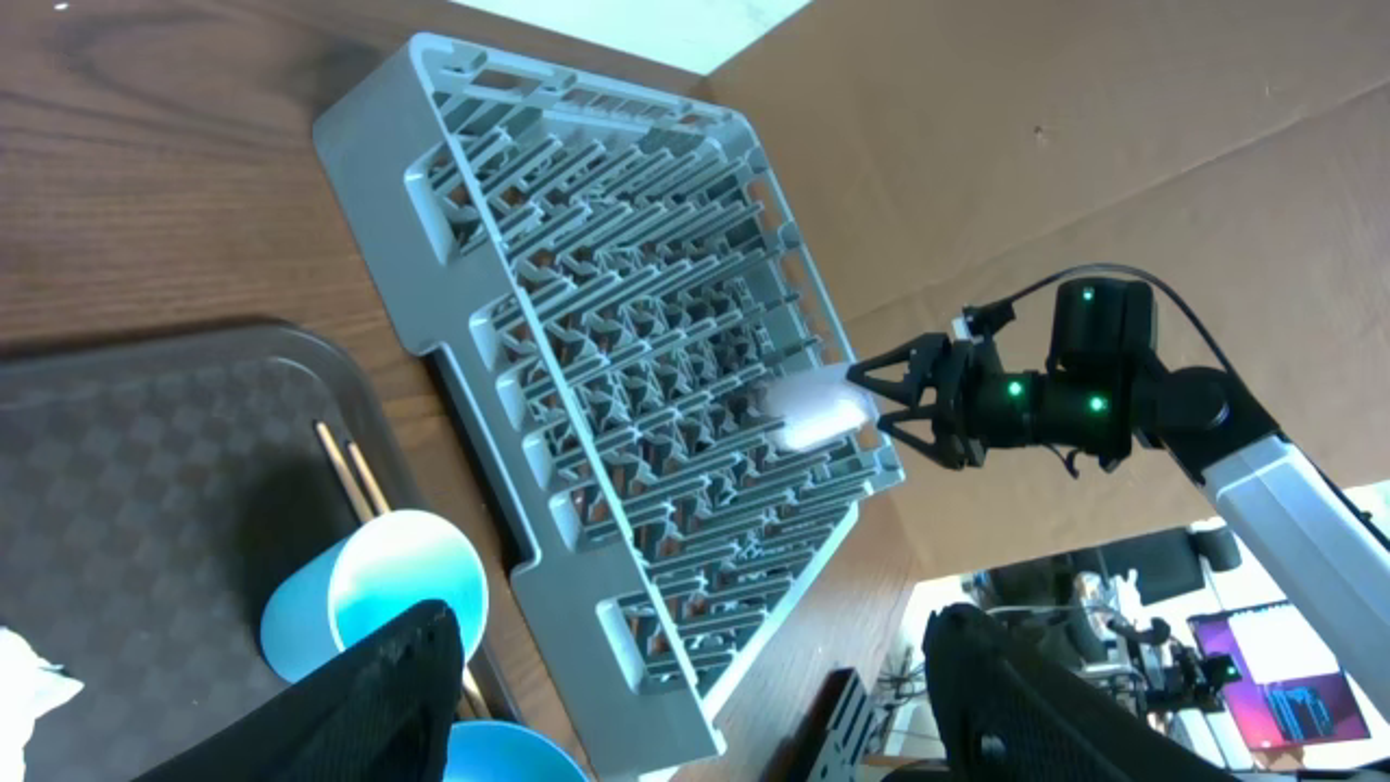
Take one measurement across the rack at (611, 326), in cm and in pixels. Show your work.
Physical span ~ 50.4 cm
Edges: (493, 48), (763, 648)
Apparent span = sqrt((763 - 493)**2 + (648 - 48)**2) = 658 px
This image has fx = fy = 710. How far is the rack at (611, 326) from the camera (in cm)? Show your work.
Distance = focal length * physical span / apparent span = 710 * 50.4 / 658 = 54.4 cm
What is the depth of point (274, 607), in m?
0.319
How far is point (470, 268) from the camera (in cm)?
41.3
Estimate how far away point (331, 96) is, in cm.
46.6
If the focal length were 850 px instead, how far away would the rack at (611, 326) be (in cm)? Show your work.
Distance = focal length * physical span / apparent span = 850 * 50.4 / 658 = 65.1 cm
